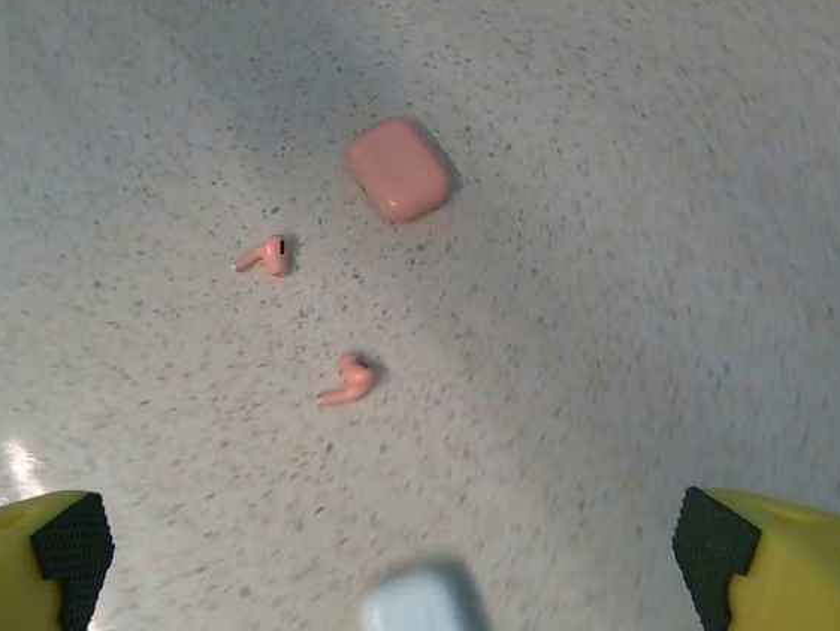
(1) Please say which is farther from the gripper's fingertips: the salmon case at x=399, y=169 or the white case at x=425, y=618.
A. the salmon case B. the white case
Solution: A. the salmon case
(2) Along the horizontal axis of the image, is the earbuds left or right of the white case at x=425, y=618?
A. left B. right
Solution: A. left
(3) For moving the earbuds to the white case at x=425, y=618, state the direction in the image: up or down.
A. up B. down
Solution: B. down
